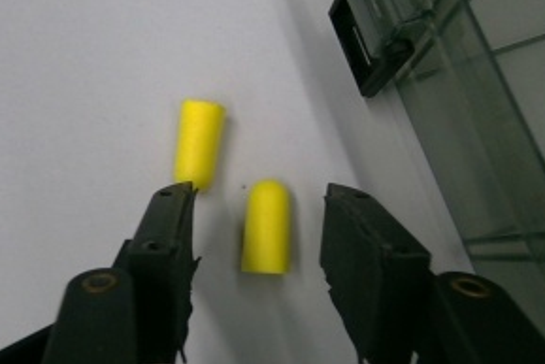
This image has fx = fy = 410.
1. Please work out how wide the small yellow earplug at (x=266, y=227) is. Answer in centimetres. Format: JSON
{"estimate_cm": 1.1}
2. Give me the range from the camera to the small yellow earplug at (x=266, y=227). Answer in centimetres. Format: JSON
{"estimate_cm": 10.2}
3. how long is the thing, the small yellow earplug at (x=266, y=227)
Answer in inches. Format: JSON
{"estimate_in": 0.9}
